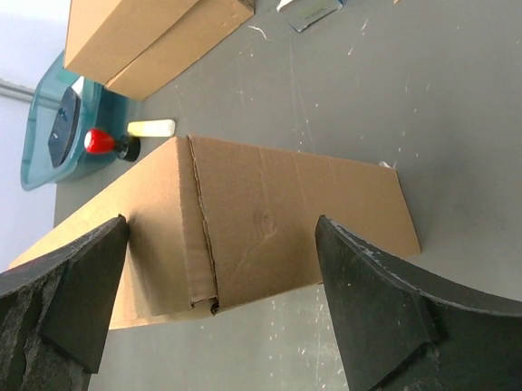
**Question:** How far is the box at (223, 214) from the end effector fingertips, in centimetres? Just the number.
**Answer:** 2.2

